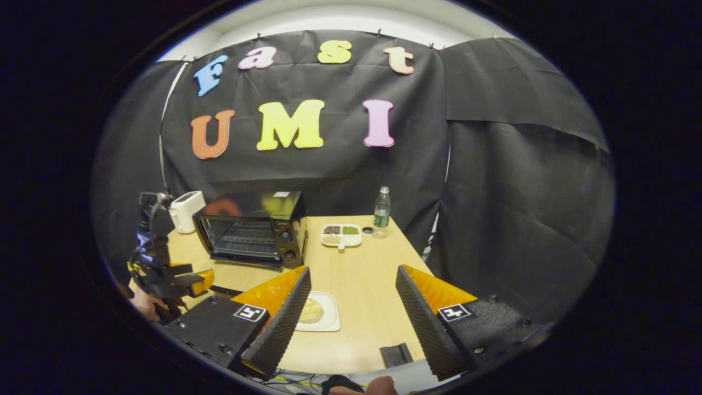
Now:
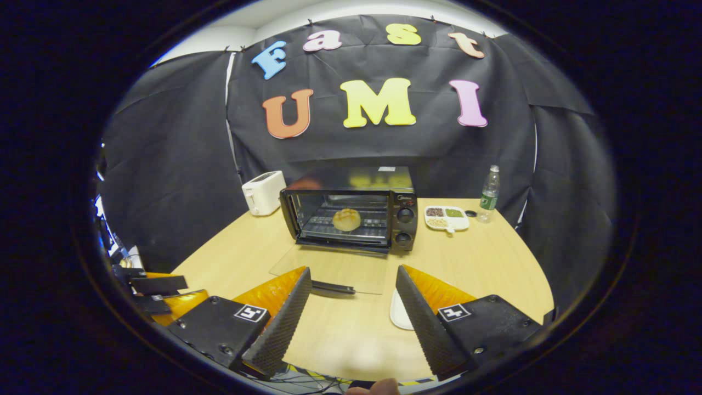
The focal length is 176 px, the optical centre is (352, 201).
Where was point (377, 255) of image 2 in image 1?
[273, 268]
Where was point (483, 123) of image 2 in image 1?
[390, 143]
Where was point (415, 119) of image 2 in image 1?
[322, 142]
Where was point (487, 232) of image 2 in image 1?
[380, 247]
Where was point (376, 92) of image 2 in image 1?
[290, 115]
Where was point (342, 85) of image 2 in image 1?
[260, 107]
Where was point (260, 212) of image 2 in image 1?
[184, 230]
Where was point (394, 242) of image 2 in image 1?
[283, 258]
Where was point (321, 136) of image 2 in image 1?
[237, 157]
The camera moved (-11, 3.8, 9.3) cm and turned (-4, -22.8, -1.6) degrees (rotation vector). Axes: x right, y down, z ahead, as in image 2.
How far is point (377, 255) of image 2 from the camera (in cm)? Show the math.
Same point in image 1: (273, 268)
Lens distortion: too large to triangulate
Depth ≈ 44.1 cm
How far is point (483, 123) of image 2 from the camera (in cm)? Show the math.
Same point in image 1: (390, 143)
Lens distortion: too large to triangulate
Depth ≈ 61.0 cm
